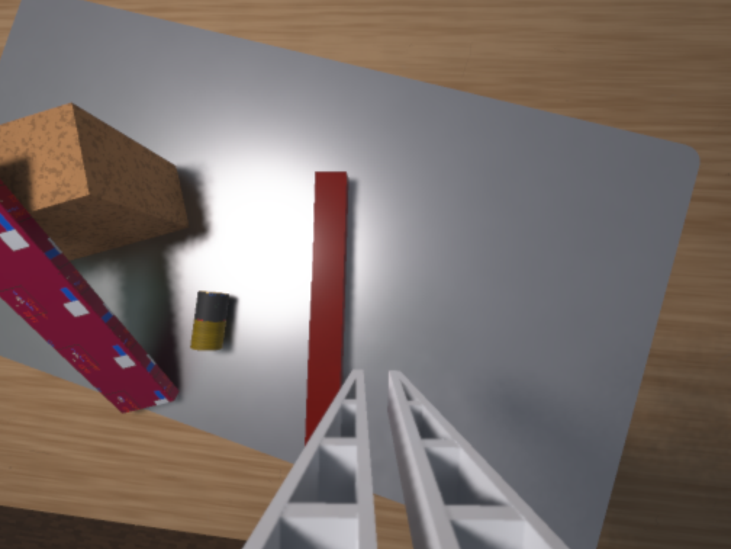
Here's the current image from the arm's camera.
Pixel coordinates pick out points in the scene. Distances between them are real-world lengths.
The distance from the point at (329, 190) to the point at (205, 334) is 16.4 cm.
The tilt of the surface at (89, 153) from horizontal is 89°.
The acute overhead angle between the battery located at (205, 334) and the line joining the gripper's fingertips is 85°.
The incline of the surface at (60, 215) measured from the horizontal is 90°.
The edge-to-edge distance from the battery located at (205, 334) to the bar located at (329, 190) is 7.6 cm.
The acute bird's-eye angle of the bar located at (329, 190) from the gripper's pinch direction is 90°.
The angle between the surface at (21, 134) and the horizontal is 0°.
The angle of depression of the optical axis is 86°.
